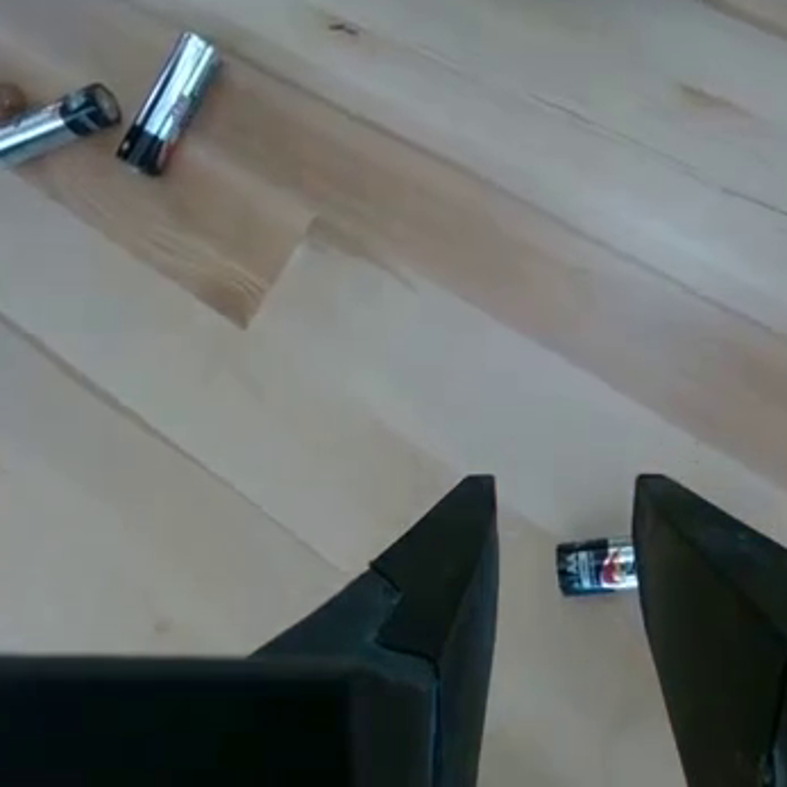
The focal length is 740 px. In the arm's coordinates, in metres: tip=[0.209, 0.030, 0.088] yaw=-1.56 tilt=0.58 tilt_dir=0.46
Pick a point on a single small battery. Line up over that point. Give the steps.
Single small battery: pixel (595, 565)
Spot straight below the gripper: (627, 510)
Error right in the picture ≈ -0.007 m
Error up in the picture ≈ -0.014 m
Picture right, in the arm's axes = (cos(yaw), sin(yaw)) = (cos(-1.56), sin(-1.56)) = (0.011, -1.000)
Picture up, in the arm's axes = (-sin(yaw), cos(yaw)) = (1.000, 0.011)
Move = error right × picture right + error up × picture up = -0.007 × (0.011, -1.000) + (-0.014) × (1.000, 0.011) = (-0.014, 0.007) m
Goal = tip + move = (0.209, 0.030) + (-0.014, 0.007) = (0.195, 0.037) m
Distance to move = √((-0.014)² + 0.007²) = 0.016 m
Lined up already (within 0.02 m)? 0.016 < 0.02, so yes
